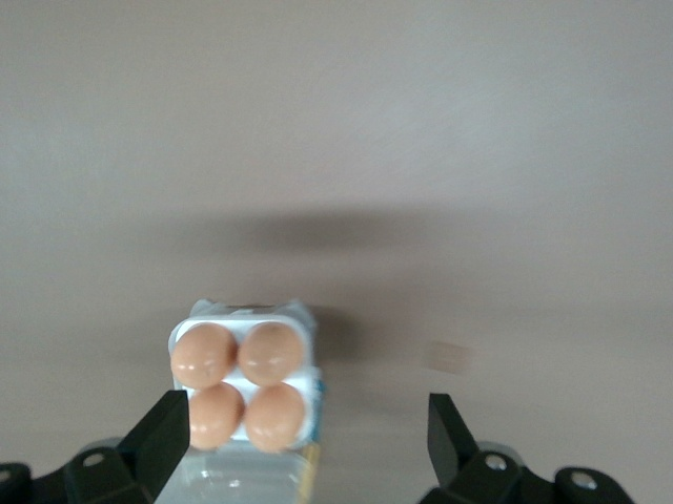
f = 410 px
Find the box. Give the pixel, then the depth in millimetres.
x=304, y=390, 283 millimeters
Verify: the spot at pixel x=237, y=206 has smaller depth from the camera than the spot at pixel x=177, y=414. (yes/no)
No.
